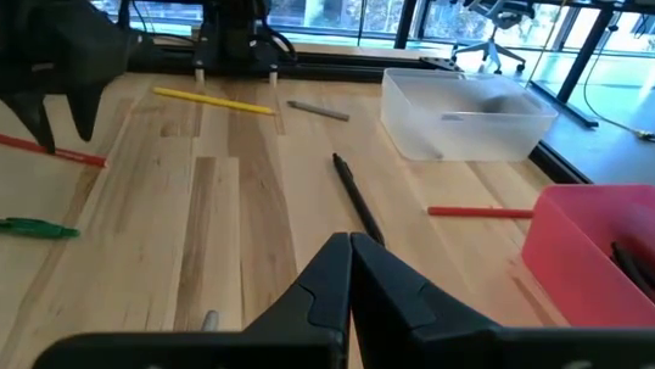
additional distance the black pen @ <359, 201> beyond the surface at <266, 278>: 8 cm
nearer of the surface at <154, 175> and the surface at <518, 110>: the surface at <154, 175>
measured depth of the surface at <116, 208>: 33 cm
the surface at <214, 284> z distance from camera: 29 cm
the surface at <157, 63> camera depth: 55 cm
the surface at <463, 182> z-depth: 44 cm
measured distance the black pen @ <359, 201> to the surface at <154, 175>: 20 cm
